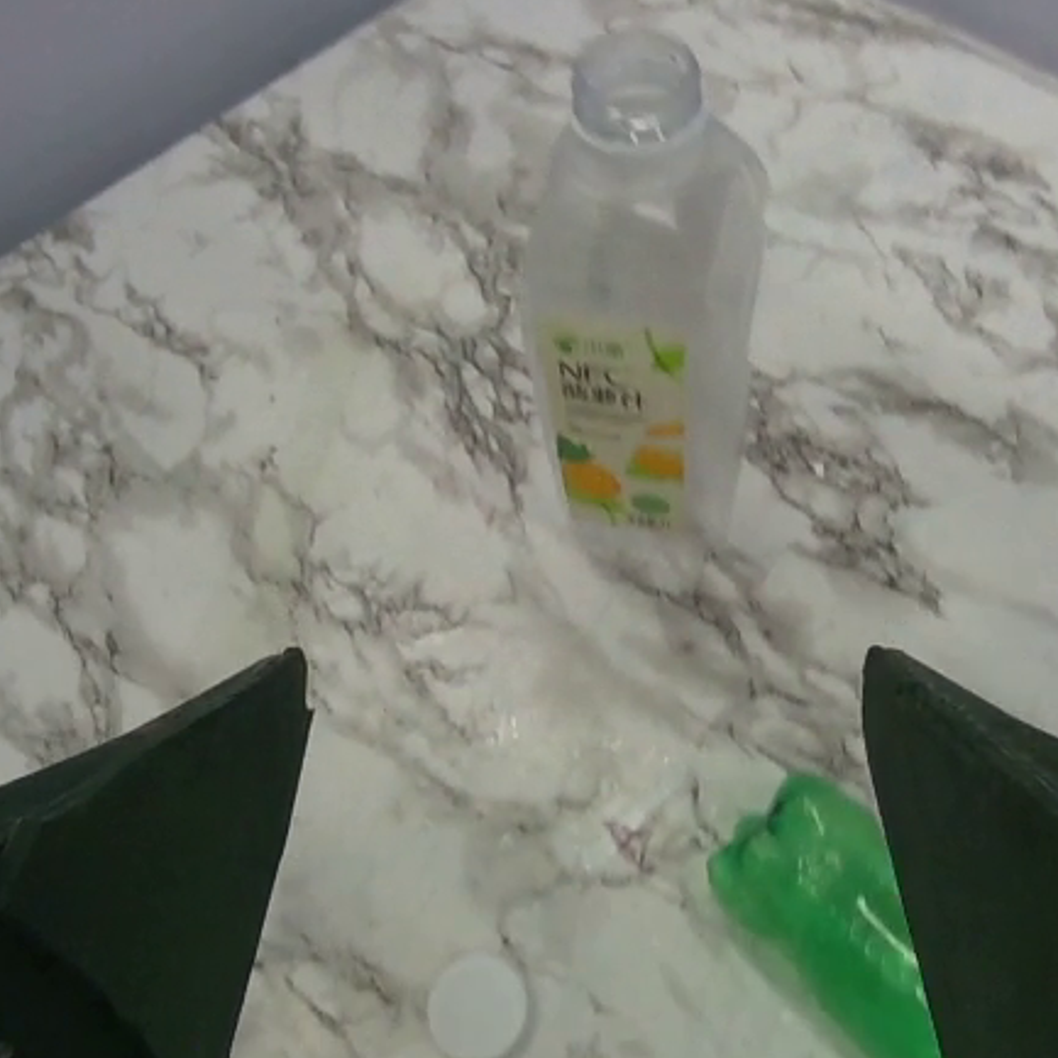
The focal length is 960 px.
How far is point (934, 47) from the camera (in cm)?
60.4
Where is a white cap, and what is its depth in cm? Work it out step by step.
Location: (477, 1005)
Opposite edges: (428, 1010), (526, 1010)
Apparent span = 526 - 428 = 98 px
True span ≈ 3.7 cm
Distance = focal length · true span / apparent span = 960 · 3.7 / 98 = 36.2 cm
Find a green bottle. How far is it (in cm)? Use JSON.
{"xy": [802, 873], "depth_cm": 32.2}
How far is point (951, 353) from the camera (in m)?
0.491
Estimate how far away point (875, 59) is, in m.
0.602
